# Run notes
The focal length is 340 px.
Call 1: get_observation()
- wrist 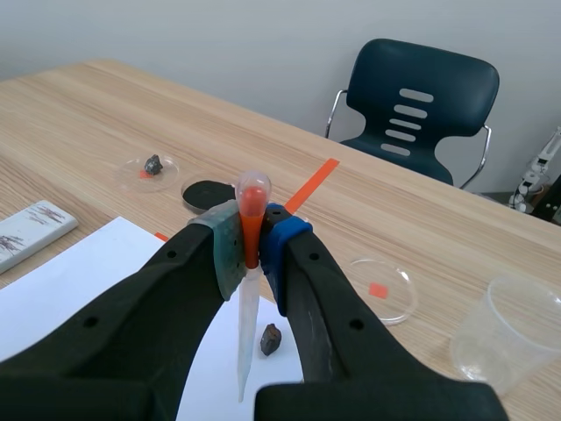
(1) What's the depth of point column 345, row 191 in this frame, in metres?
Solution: Roughly 0.554 meters
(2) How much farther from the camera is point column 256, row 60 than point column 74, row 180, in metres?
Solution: Roughly 0.673 meters
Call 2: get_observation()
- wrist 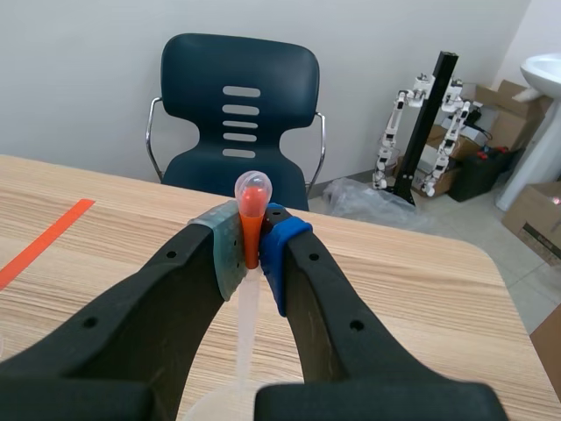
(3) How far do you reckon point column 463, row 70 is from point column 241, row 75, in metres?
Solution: Roughly 1.299 meters
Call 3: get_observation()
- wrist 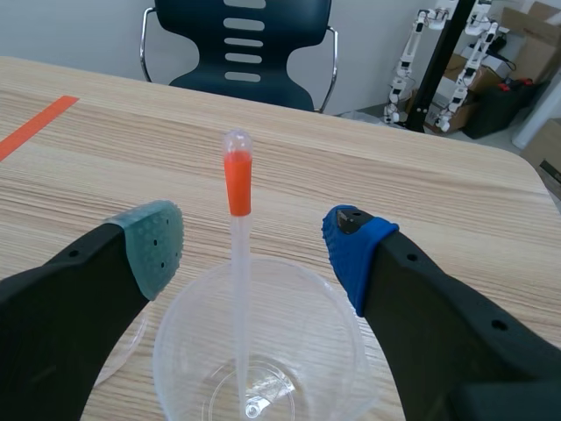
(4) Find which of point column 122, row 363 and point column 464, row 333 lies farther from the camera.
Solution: Point column 122, row 363
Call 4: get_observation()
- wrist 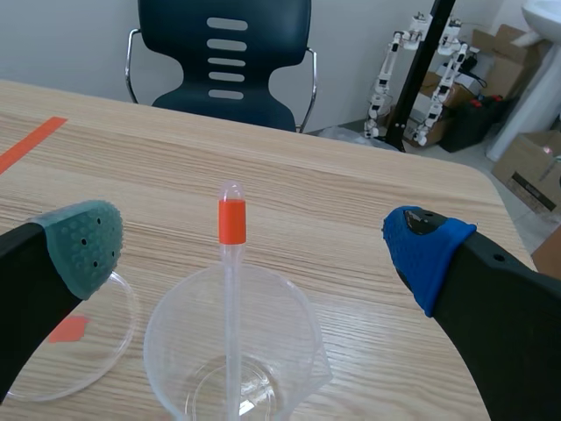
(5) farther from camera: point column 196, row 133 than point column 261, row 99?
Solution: No
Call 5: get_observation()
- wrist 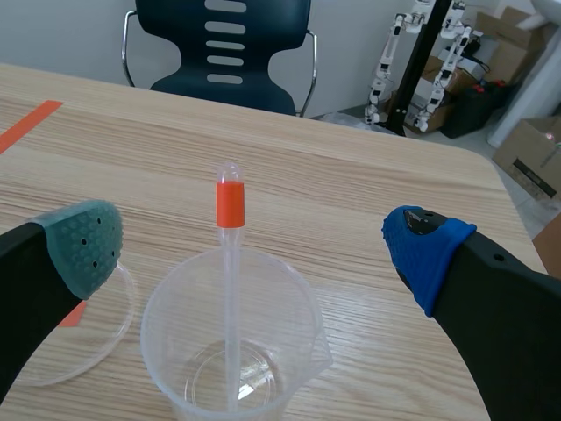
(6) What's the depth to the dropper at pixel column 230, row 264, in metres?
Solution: Roughly 0.163 meters
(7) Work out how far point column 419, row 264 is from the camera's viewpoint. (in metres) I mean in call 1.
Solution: Roughly 0.450 meters
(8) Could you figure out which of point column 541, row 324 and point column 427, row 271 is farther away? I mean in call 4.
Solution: Point column 427, row 271
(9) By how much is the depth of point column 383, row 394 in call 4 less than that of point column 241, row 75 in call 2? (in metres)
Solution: 0.735 meters
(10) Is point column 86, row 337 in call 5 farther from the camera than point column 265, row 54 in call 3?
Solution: No
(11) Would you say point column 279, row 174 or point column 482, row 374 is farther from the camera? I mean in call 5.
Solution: Point column 279, row 174
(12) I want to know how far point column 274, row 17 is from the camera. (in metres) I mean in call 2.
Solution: Roughly 1.116 meters
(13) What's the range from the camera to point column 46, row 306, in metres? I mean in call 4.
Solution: Roughly 0.081 meters
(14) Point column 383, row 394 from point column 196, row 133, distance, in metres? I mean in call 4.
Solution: Roughly 0.336 meters
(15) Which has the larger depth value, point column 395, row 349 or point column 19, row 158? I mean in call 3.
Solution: Point column 19, row 158
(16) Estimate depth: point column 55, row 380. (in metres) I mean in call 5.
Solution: Roughly 0.201 meters
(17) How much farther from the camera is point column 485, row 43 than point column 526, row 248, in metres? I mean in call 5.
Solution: Roughly 1.431 meters
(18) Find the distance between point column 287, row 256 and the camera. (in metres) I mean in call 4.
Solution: Roughly 0.301 meters
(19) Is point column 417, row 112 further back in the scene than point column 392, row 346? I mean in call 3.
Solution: Yes
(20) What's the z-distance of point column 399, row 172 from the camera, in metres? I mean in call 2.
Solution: Roughly 1.699 meters
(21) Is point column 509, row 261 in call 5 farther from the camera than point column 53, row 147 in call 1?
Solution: No
